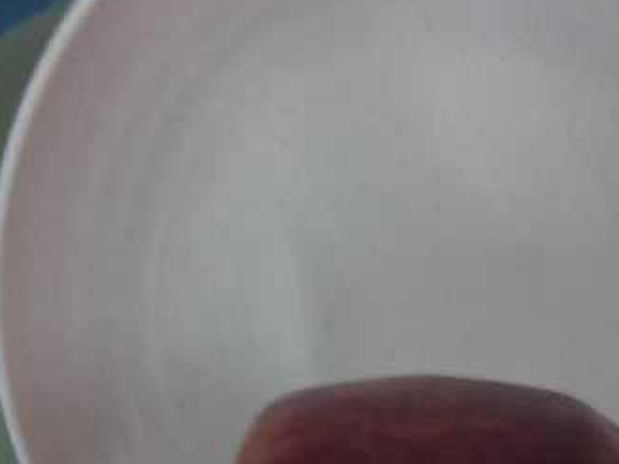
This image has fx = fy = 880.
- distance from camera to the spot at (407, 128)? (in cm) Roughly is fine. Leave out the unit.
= 19
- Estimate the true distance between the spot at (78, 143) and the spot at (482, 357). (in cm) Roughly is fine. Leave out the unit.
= 10
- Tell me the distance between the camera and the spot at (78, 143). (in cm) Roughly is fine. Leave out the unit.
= 19
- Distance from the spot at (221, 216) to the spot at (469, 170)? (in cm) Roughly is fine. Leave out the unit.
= 5
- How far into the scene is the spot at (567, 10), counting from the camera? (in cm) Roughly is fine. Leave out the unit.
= 18
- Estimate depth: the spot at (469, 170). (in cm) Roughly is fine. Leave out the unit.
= 19
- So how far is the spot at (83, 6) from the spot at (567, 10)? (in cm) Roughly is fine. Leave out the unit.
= 10
